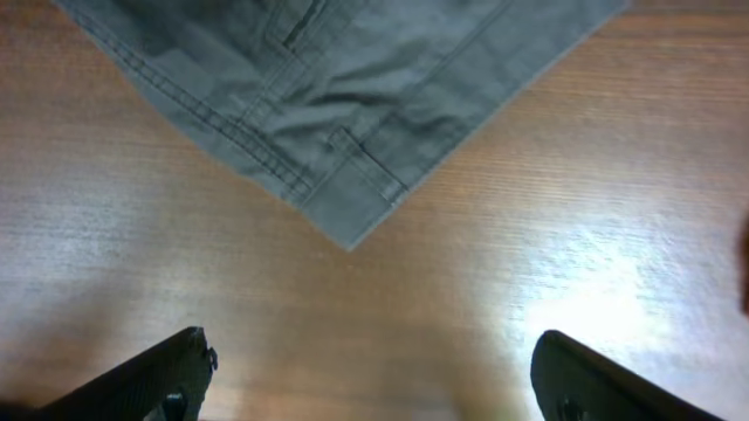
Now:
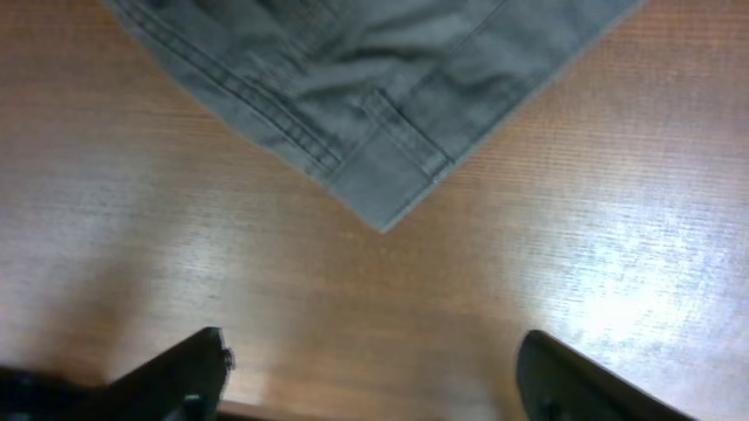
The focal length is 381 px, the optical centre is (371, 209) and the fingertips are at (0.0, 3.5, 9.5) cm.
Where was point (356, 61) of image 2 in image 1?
[324, 104]
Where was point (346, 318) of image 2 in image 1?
[317, 331]
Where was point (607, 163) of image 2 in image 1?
[536, 188]
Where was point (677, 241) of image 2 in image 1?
[595, 253]
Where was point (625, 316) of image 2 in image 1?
[560, 319]
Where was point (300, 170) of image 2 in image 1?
[276, 196]
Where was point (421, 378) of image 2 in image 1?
[389, 386]
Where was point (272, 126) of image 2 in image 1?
[251, 158]
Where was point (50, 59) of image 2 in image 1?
[41, 95]
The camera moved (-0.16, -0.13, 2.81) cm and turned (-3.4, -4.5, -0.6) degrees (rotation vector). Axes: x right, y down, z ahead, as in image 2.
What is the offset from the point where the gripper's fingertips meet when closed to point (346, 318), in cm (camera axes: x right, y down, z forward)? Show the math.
In image 1: (317, 331)
Lens distortion: small
Corrected for the turn = (317, 331) rotated by (3.4, 4.5, 0.6) degrees = (347, 305)
Disparity in y = 305 - 318 = -13 px
Pixels from centre = 305 - 209 = 96 px
Depth = (focal length × move down - pixels from centre × move ahead) / disparity = (381 × (-0.13) - 96 × 2.81) / (-13) = (-49.53 - 269.76) / (-13) = -319.29 / (-13) = 24.6 cm
Right of the camera = (x - centre x) × depth / focal length = (346 - 371) × 24.6 / 381 = -1.6 cm
Down from the camera = (y - centre y) × depth / focal length = (318 - 209) × 24.6 / 381 = 7.0 cm
Offset = (right, down, depth) - fingertips = (-1.6, 7.0, 24.6) - (0.0, 3.5, 9.5) = (-1.6, 3.5, 15.1) cm
Would closing now pinch that exact spot? no
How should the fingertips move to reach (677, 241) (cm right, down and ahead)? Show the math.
In image 1: (595, 253)
Lens distortion: small
Corrected for the turn = (595, 253) rotated by (3.4, 4.5, 0.6) degrees = (636, 234)
Disparity in x = 636 - 677 = -41 px
Pixels from centre = 636 - 371 = 265 px
Depth = (focal length × move right - pixels from centre × move ahead) / disparity = (381 × (-0.16) - 265 × 2.81) / (-41) = (-60.96 - 744.65) / (-41) = -805.61 / (-41) = 19.6 cm
Right of the camera ≈ 15.9 cm
Down from the camera ≈ 1.7 cm
Offset = (right, down, depth) - fingertips = (15.9, 1.7, 19.6) - (0.0, 3.5, 9.5) = (15.9, -1.8, 10.1) cm
Would closing now pinch that exact spot? no
